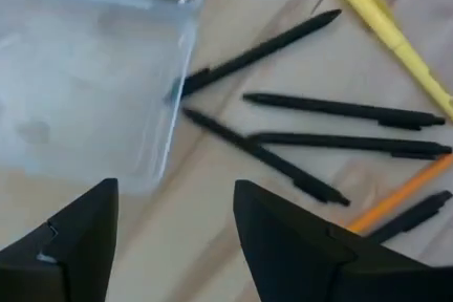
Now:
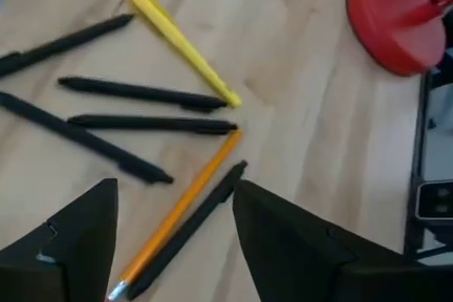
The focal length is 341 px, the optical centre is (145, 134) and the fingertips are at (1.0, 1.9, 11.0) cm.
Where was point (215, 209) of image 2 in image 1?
[394, 237]
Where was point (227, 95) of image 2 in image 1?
[448, 111]
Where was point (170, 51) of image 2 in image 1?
[383, 53]
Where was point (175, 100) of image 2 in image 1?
[373, 116]
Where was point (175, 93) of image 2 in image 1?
[375, 109]
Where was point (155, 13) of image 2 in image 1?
[367, 7]
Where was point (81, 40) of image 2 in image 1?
[271, 49]
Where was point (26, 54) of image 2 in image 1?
[214, 70]
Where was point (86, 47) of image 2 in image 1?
[278, 55]
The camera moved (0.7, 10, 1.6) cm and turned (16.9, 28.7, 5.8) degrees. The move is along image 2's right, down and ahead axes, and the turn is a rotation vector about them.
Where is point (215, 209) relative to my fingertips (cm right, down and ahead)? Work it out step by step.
In image 1: (394, 237)
Lens distortion: small
With the camera's turn undone = (394, 237) rotated by (-16.9, -28.7, -5.8) degrees = (215, 309)
Disparity in y = 309 − 209 = 100 px
Pixels from centre = 309 − 134 = 175 px
Depth = (focal length × move down − pixels from centre × move ahead) ÷ disparity = (341 × 10 − 175 × 1.6) ÷ 100 = (3410 − 280) ÷ 100 = 3130 ÷ 100 = 31.3 cm
Right of the camera = (x − centre x) × depth ÷ focal length = (215 − 145) × 31.3 ÷ 341 = 6.4 cm
Down from the camera = (y − centre y) × depth ÷ focal length = (209 − 134) × 31.3 ÷ 341 = 6.9 cm
From the fingertips = (right, down, depth) − fingertips = (6.4, 6.9, 31.3) − (1.0, 1.9, 11.0) = (5.4, 5.0, 20.3) cm
Between the fingers? no
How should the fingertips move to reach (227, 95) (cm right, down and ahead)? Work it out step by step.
In image 1: (448, 111)
Lens distortion: small
With the camera's turn undone = (448, 111) rotated by (-16.9, -28.7, -5.8) degrees = (226, 192)
Disparity in y = 192 − 95 = 97 px
Pixels from centre = 192 − 134 = 58 px
Depth = (focal length × move down − pixels from centre × move ahead) ÷ disparity = (341 × 10 − 58 × 1.6) ÷ 97 = (3410 − 92.8) ÷ 97 = 3317.2 ÷ 97 = 34.2 cm
Right of the camera = (x − centre x) × depth ÷ focal length = (227 − 145) × 34.2 ÷ 341 = 8.2 cm
Down from the camera = (y − centre y) × depth ÷ focal length = (95 − 134) × 34.2 ÷ 341 = -3.9 cm
From the fingertips = (right, down, depth) − fingertips = (8.2, -3.9, 34.2) − (1.0, 1.9, 11.0) = (7.2, -5.8, 23.2) cm
Between the fingers? no
